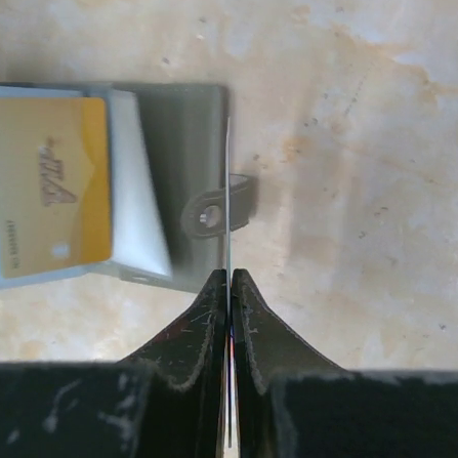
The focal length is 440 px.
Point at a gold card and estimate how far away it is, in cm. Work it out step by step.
Location: (45, 132)
Edge pixels: (42, 98), (61, 268)
Size in the image = sqrt((61 - 42)**2 + (268 - 98)**2) = 171 px
Actual size ~ 8.4 cm
Distance = focal length * actual size / size in the image = 440 * 8.4 / 171 = 21.6 cm
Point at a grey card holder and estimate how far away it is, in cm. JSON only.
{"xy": [183, 109], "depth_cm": 21.5}
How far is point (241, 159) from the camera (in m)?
0.213
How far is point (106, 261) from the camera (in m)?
0.238
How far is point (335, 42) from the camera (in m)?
0.189
